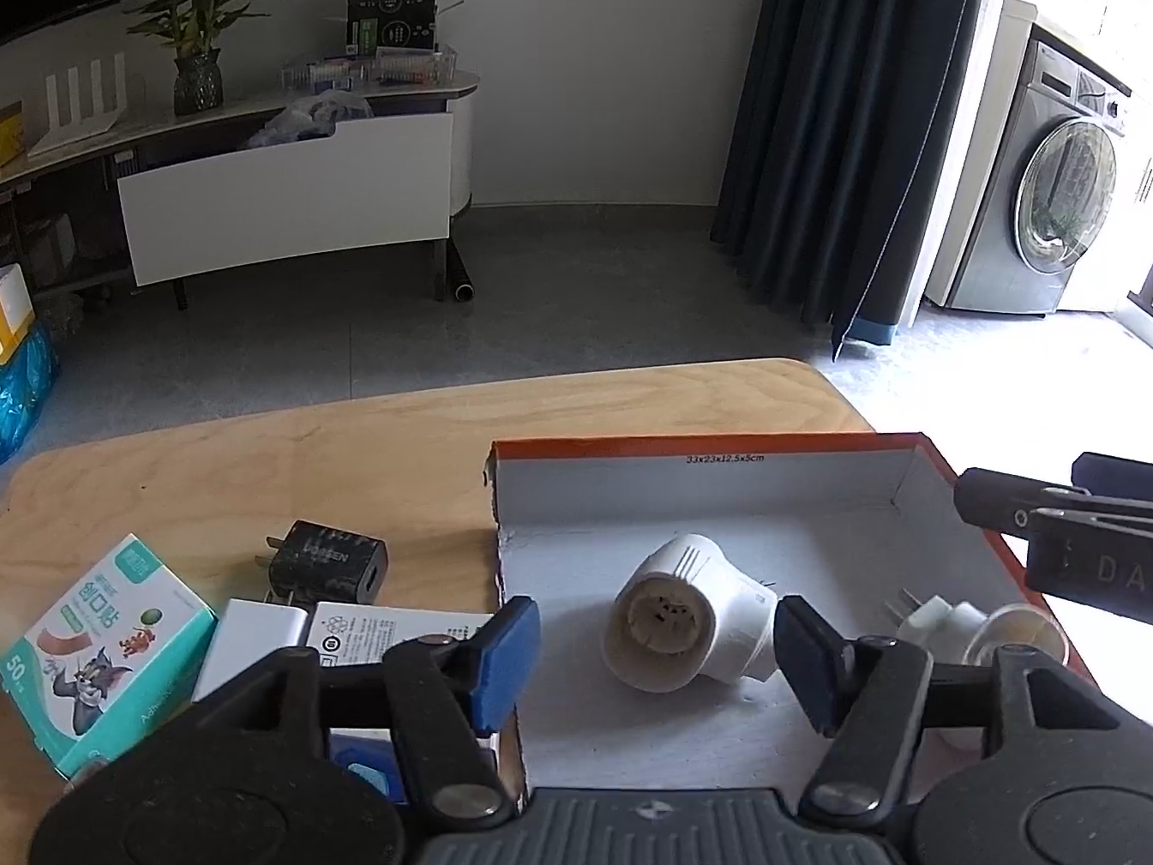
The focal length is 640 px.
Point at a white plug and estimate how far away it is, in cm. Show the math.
Position in the image: (687, 615)
Endpoints: (689, 534), (689, 680)
Size in pixels = 680 − 534 = 146 px
Actual size ≈ 5.4 cm
Depth = focal length × actual size ÷ size in pixels = 640 × 5.4 ÷ 146 = 23.7 cm
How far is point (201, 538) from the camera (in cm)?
25.7
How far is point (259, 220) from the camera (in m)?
0.851
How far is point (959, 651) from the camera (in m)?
0.217
